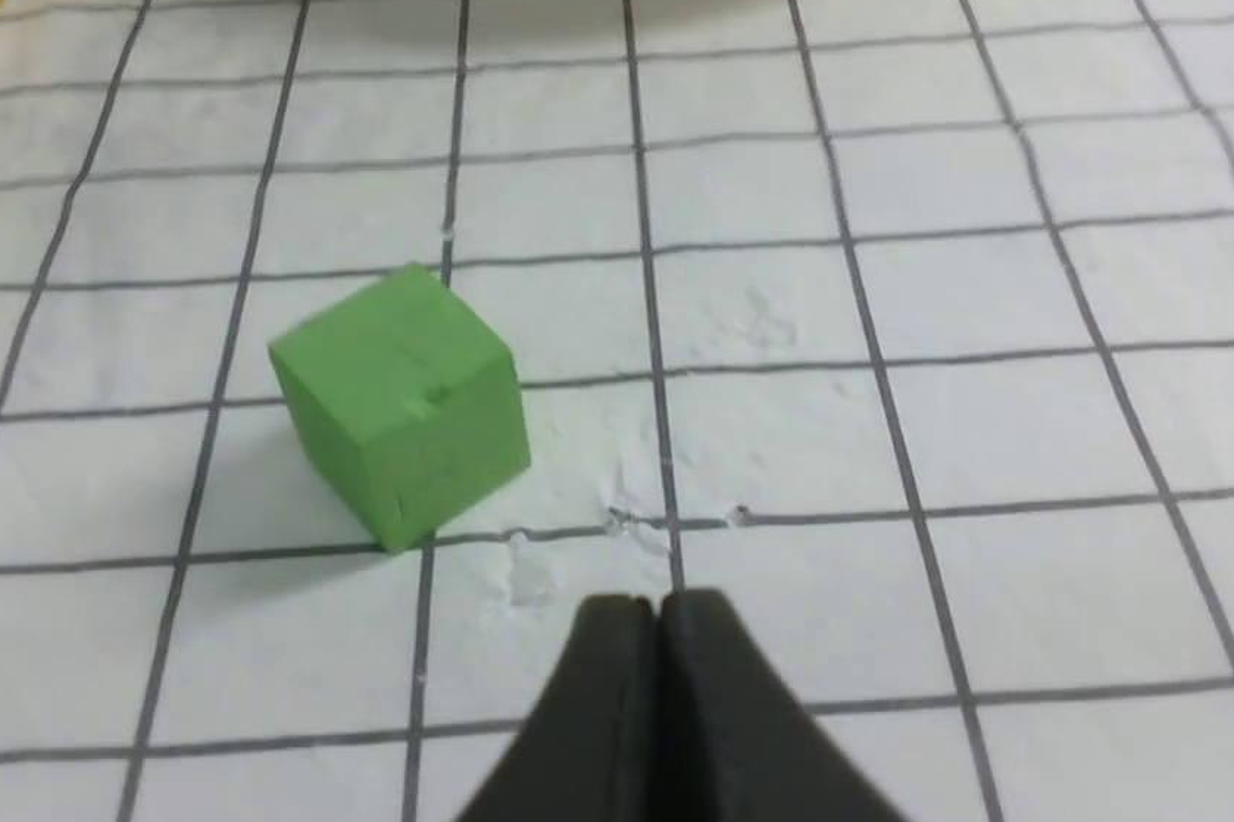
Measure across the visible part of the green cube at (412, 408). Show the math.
Physical size ≈ 4.7 cm
Edges: (338, 301), (476, 501)
Size in pixels = √((476 − 338)² + (501 − 301)²) = 243 px
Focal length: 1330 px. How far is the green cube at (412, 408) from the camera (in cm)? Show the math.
Depth = focal length × physical size / size in pixels = 1330 × 4.7 / 243 = 25.7 cm
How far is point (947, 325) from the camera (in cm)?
29.5
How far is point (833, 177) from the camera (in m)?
0.334
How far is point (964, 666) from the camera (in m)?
0.237
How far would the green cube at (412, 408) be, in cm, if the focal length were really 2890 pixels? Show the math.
Depth = focal length × physical size / size in pixels = 2890 × 4.7 / 243 = 55.9 cm
